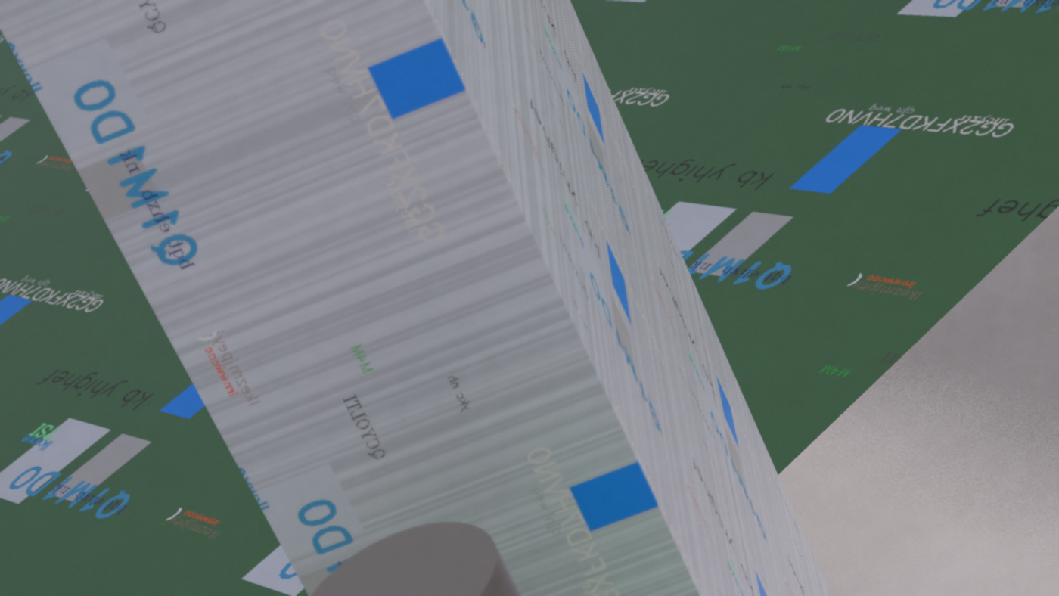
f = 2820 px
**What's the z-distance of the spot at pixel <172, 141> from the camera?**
~16.0 inches

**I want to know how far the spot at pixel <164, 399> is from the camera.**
~92.8 inches

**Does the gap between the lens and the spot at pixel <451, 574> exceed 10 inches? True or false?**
True

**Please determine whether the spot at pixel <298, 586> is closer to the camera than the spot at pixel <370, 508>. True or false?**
False

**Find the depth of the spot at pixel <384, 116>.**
~16.0 inches

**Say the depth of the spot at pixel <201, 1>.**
~15.6 inches

